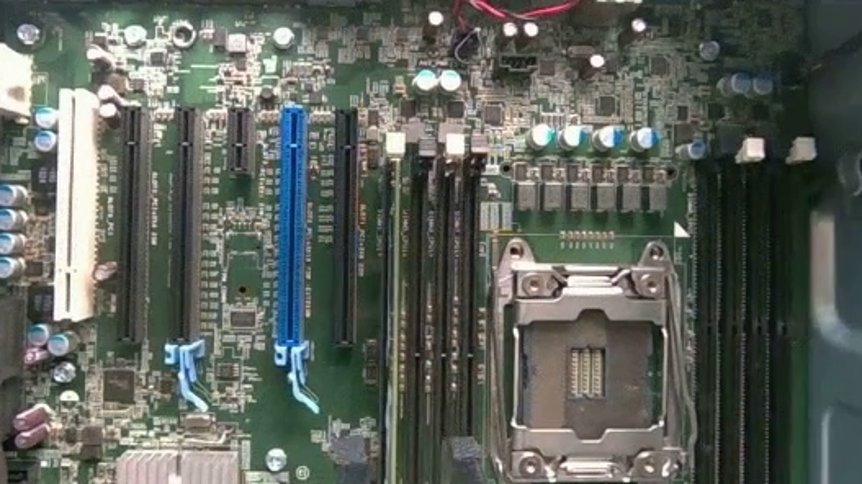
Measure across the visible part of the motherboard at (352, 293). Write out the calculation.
Real size ~ 30.6 cm
Edge pixels: (23, 296), (797, 290)
Size in the image = sqrt((797 - 23)**2 + (296 - 290)**2) = 774 px
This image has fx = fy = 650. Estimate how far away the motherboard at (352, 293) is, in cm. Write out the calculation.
Distance from the camera = focal length * real size / size in the image = 650 * 30.6 / 774 = 25.7 cm
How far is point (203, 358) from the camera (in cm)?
25.3
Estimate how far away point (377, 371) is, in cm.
25.4
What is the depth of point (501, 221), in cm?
25.7
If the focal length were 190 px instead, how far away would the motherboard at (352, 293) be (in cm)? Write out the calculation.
Distance from the camera = focal length * real size / size in the image = 190 * 30.6 / 774 = 7.5 cm
